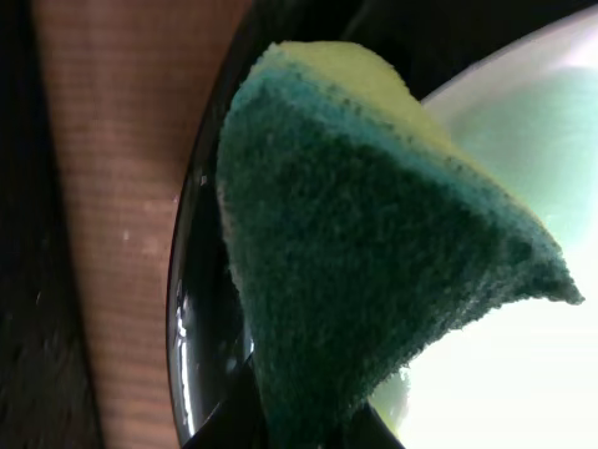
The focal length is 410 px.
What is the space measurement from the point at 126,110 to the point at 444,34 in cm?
7.4

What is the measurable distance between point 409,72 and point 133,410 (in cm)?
12.6

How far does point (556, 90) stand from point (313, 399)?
0.262ft

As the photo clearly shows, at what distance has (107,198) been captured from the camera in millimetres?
106

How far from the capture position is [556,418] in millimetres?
113

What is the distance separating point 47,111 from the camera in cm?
10.0

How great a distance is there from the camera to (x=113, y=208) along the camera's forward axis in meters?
0.107

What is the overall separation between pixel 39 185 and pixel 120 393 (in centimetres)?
6.9

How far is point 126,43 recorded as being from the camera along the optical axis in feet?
0.308

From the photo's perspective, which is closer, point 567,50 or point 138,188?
point 567,50

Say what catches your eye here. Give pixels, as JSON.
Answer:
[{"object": "green-and-yellow scouring sponge", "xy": [378, 250]}]

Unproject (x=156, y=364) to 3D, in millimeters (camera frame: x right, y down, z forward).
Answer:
(-43, 42, 121)

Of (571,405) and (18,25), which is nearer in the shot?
(18,25)

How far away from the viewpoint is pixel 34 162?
98mm

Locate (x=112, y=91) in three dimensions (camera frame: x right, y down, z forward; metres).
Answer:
(-0.045, -0.032, 0.097)

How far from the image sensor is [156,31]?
9.3 cm

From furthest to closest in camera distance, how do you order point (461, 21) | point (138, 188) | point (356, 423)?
point (138, 188) > point (461, 21) > point (356, 423)

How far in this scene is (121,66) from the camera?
0.095 m
